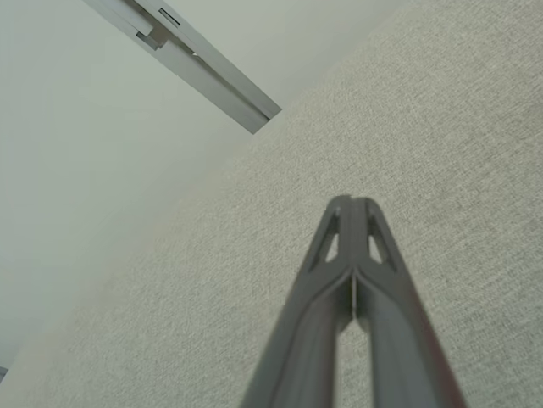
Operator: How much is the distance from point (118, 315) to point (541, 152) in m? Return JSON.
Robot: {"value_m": 0.390}
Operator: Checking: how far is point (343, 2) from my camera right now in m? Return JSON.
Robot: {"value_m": 0.614}
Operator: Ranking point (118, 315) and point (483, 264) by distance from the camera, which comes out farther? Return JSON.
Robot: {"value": "point (118, 315)"}
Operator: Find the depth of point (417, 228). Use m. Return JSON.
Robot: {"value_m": 0.196}
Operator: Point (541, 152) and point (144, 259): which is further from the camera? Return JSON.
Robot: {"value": "point (144, 259)"}
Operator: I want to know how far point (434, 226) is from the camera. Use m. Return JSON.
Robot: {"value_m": 0.189}
